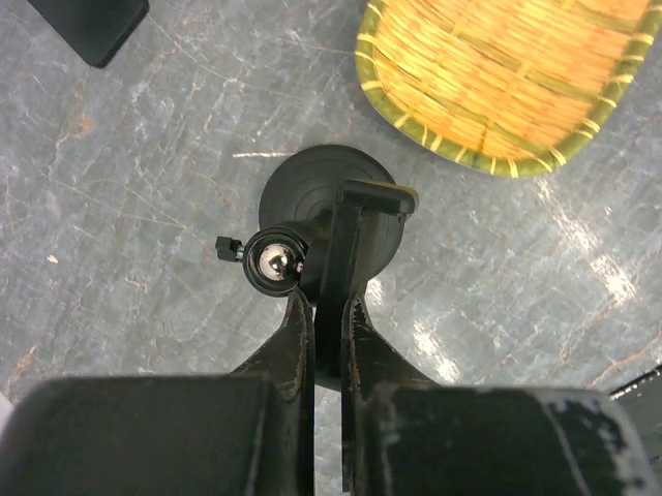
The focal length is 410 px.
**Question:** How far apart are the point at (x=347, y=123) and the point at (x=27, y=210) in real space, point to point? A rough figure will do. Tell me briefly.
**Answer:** Estimated: 30 cm.

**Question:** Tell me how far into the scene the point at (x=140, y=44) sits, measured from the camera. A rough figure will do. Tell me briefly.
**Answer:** Approximately 32 cm.

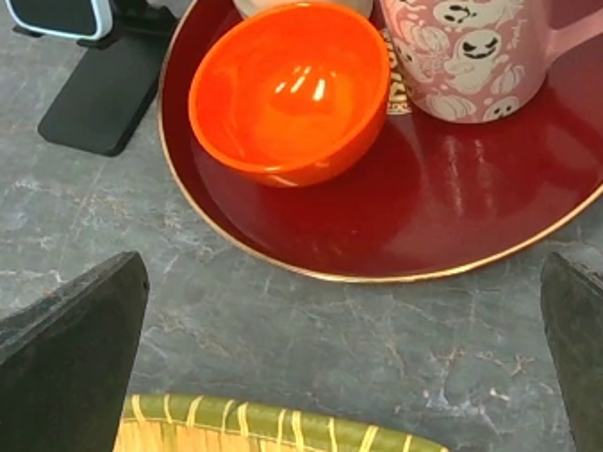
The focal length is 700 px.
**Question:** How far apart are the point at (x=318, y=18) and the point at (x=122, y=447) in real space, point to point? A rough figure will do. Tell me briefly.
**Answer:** Estimated: 24 cm.

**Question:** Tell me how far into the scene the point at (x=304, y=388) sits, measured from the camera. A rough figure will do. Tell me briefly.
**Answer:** Approximately 36 cm.

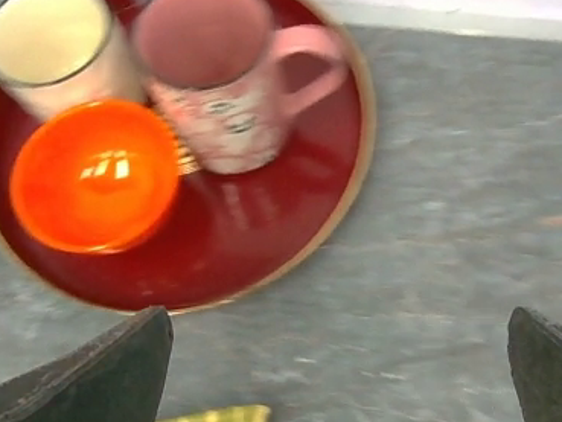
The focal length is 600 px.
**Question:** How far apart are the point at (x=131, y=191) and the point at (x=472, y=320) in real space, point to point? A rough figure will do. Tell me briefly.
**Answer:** Estimated: 26 cm.

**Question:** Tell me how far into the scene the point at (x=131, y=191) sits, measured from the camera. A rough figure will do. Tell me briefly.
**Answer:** Approximately 44 cm.

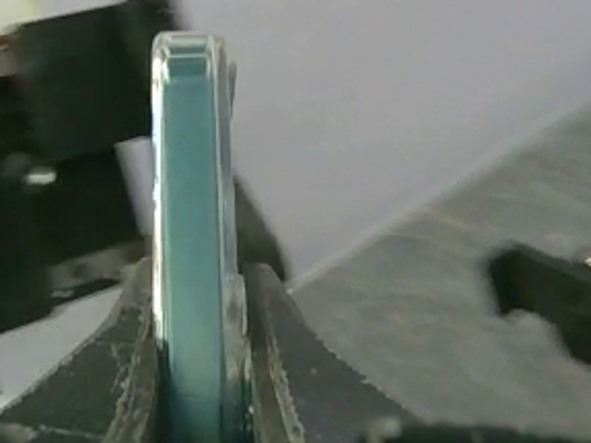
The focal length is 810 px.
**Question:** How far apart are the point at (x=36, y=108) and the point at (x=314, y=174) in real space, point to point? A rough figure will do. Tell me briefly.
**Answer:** Estimated: 61 cm.

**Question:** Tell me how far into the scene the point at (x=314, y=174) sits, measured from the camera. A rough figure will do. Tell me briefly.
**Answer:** Approximately 86 cm.

